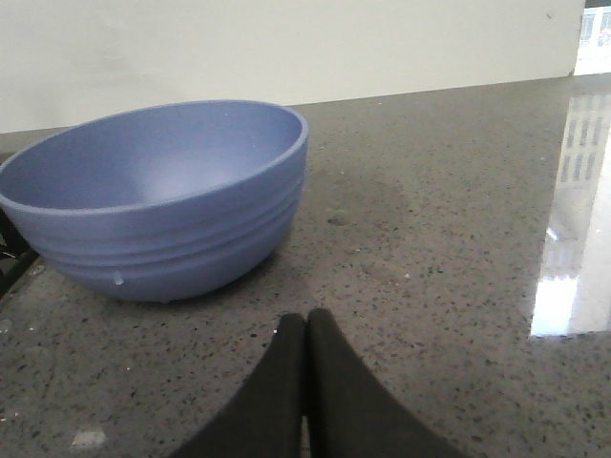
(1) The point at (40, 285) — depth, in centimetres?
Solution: 26.5
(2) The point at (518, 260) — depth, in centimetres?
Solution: 24.3
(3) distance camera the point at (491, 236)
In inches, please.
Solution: 10.4
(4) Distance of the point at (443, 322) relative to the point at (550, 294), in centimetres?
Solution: 5.5
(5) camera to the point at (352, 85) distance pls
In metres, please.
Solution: 0.558
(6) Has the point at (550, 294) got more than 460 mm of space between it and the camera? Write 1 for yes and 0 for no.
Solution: 0
